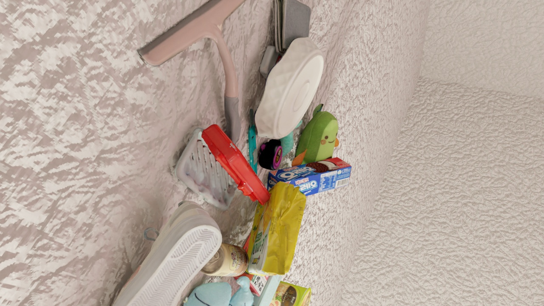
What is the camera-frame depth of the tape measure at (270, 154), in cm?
79.9
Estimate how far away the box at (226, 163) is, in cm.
62.1
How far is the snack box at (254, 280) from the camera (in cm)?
88.9
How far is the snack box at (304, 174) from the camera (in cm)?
90.6
